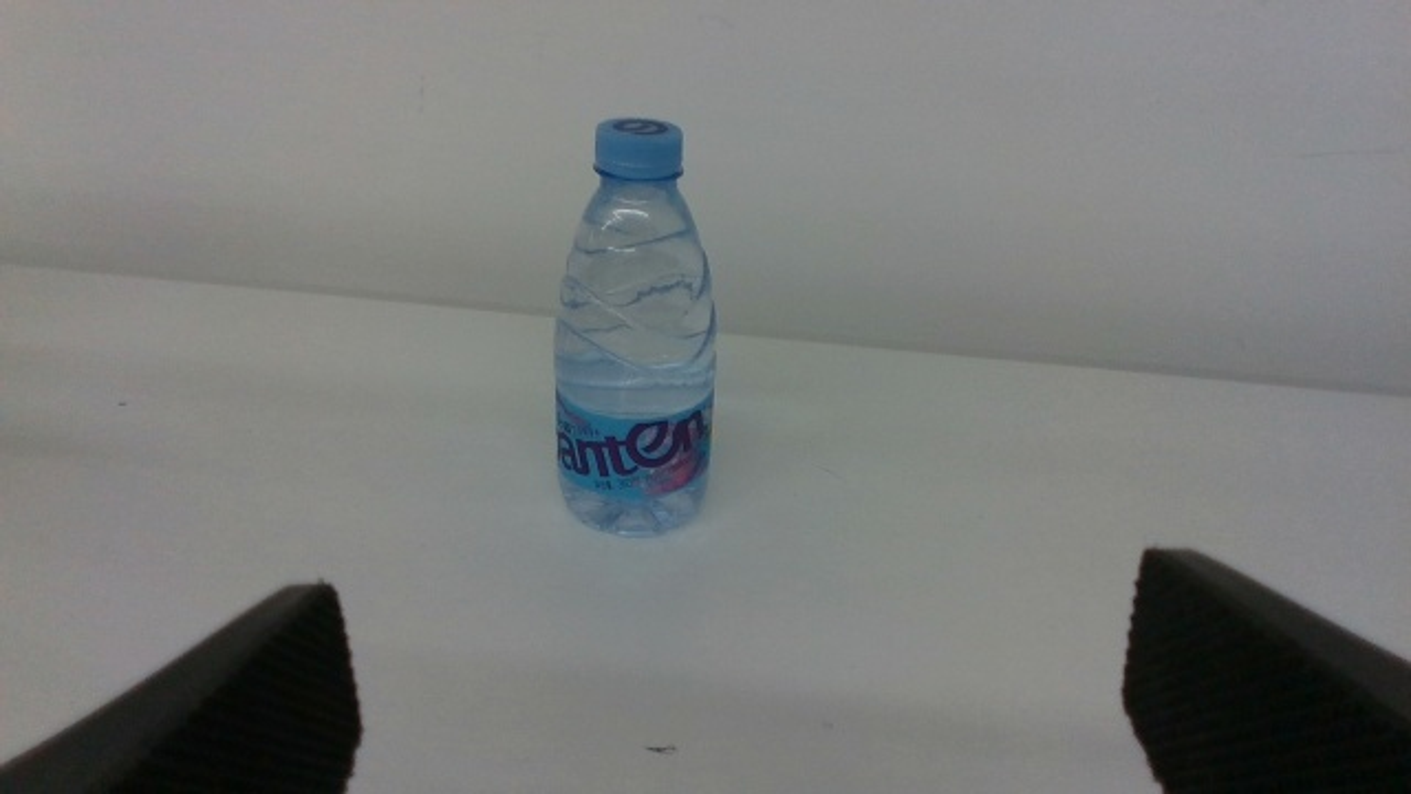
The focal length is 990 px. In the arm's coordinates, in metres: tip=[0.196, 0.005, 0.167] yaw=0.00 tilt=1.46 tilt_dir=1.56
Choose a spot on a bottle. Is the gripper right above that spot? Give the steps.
Bottle: pixel (633, 334)
Going straight down, the gripper lands: below the image
Gap right in the image ≈ -0.027 m
Gap up in the image ≈ 0.239 m
Image right, in the arm's axes = (cos(yaw), sin(yaw)) = (cos(0.00), sin(0.00)) = (1.000, 0.000)
Image up, in the arm's axes = (-sin(yaw), cos(yaw)) = (0.000, 1.000)
Move = gap right × image right + gap up × image up = -0.027 × (1.000, 0.000) + 0.239 × (0.000, 1.000) = (-0.027, 0.239) m
New position = tip + move = (0.196, 0.005) + (-0.027, 0.239) = (0.169, 0.244) m
Length of the move = √((-0.027)² + 0.239²) = 0.241 m
Lined up (within 0.02 m)? 0.241 ≥ 0.02, so no
